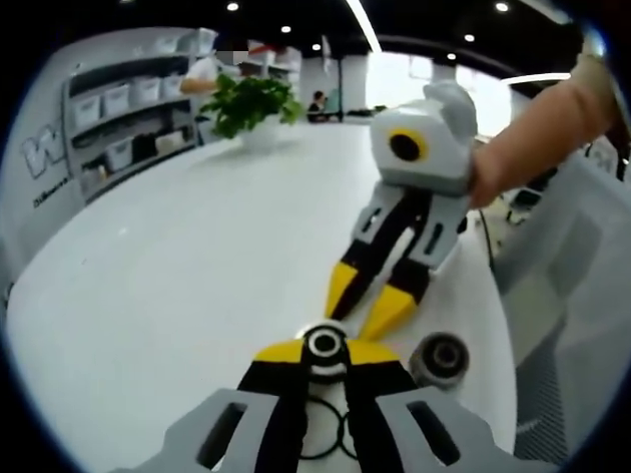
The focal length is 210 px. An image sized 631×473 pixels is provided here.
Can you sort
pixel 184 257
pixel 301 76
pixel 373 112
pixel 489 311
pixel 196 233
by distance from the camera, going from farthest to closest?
pixel 301 76 > pixel 373 112 > pixel 196 233 > pixel 184 257 > pixel 489 311

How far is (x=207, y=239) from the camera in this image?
0.252 meters

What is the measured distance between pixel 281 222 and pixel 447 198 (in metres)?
0.200

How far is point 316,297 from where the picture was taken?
0.574 feet

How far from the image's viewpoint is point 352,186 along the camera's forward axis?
372mm

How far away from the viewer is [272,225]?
0.885ft

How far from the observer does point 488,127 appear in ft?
10.295

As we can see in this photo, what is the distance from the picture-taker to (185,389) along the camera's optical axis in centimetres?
10.1

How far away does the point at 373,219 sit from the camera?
167 millimetres

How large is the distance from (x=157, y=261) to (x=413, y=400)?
28.9 cm

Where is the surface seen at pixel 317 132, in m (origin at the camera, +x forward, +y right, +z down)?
(1.022, 0.005, -0.543)

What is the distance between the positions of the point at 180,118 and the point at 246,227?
275.0cm

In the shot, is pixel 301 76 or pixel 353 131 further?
pixel 301 76

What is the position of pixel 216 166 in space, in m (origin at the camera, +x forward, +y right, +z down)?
(0.560, -0.293, -0.207)

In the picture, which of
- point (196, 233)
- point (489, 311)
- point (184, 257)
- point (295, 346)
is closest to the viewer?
point (295, 346)

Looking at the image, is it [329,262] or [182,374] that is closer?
[182,374]

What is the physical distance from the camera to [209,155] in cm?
73.8

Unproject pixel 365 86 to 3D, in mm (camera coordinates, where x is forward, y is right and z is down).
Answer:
(3883, 1097, -3419)

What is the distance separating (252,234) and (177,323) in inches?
5.49

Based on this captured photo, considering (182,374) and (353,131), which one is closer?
(182,374)

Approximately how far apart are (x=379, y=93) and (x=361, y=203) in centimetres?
496.4

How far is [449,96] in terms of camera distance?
9.8 centimetres

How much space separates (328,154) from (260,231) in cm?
40.6
